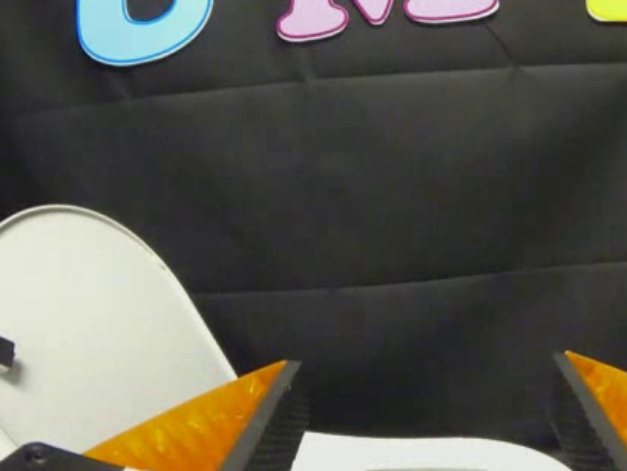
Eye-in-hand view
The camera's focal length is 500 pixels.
(1) Is the spot at pixel x=609, y=247 less than 200 centimetres away from where the picture was taken? Return a boolean.
Solution: True
(2) I need to know if the spot at pixel x=232, y=169 is closer than 35 centimetres to the camera. Return a boolean.
Solution: False
(3) How far off is the spot at pixel x=508, y=427 from whoever took this picture, in cm? Use a full sentence.
Solution: Along the camera's viewing axis, the spot at pixel x=508, y=427 is 86.0 centimetres out.
